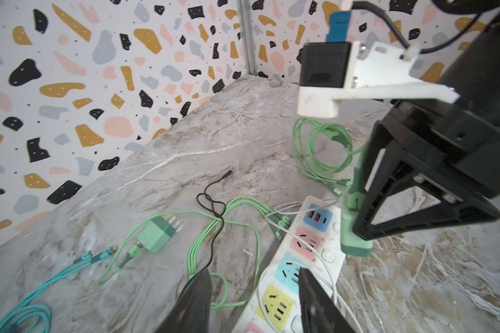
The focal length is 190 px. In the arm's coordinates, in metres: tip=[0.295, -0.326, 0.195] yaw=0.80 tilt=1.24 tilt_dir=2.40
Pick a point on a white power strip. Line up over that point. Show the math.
White power strip: at (315, 226)
Going straight down, the gripper lands at: (271, 324)
Offset right in the picture: about 0.070 m
Offset up in the picture: about 0.104 m
Picture right, in the arm's axes = (cos(yaw), sin(yaw)) = (cos(0.80), sin(0.80)) = (0.697, 0.717)
Picture up, in the arm's axes = (-sin(yaw), cos(yaw)) = (-0.717, 0.697)
Move = offset right * picture right + offset up * picture up = 0.070 * (0.697, 0.717) + 0.104 * (-0.717, 0.697) = (-0.026, 0.123) m
Target = tip + move = (0.295, -0.326) + (-0.026, 0.123) = (0.269, -0.203) m
Distance to move = sqrt((-0.026)^2 + 0.123^2) = 0.126 m
Lined up to begin with (within 0.02 m)? 0.126 >= 0.02, so no
